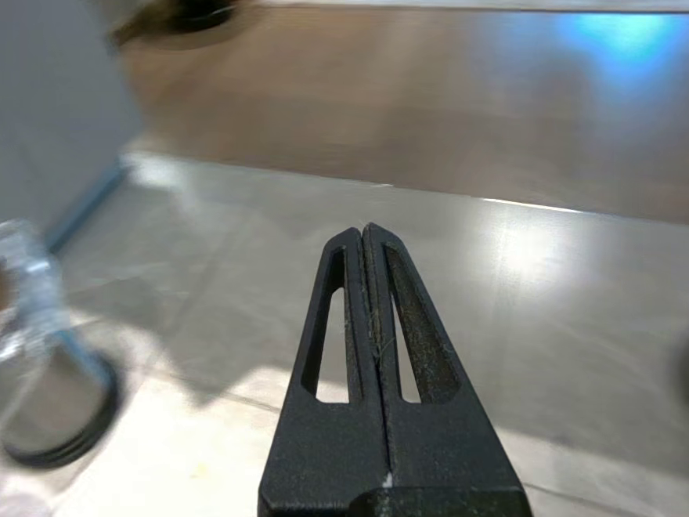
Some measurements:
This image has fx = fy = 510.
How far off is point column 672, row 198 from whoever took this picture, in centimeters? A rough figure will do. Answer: about 108 centimeters
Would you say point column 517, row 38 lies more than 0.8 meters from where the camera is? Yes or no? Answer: yes
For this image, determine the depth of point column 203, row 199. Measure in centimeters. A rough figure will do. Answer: about 121 centimeters
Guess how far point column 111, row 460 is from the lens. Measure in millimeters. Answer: about 796 millimeters
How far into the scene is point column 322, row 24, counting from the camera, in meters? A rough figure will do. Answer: about 1.79 meters
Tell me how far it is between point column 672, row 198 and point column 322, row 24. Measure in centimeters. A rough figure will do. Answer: about 126 centimeters
